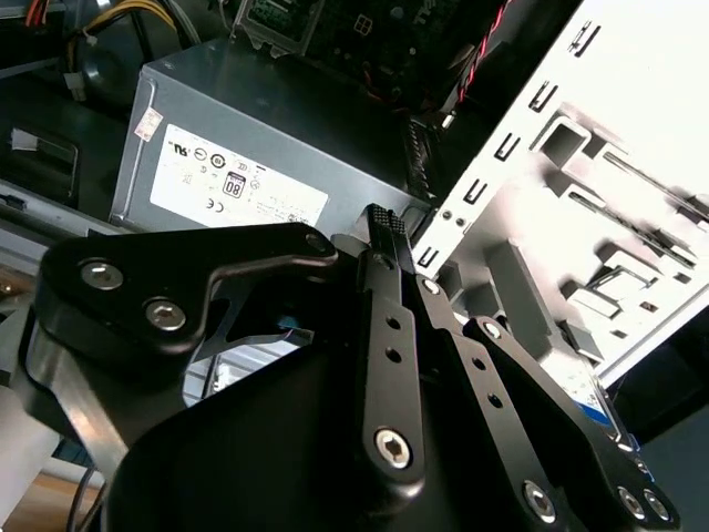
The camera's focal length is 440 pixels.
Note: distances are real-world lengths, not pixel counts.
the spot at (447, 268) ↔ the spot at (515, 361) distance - 29.5 centimetres.
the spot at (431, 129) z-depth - 32.3 centimetres.
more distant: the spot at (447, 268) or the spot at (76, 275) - The spot at (447, 268).
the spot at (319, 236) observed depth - 11.8 centimetres.
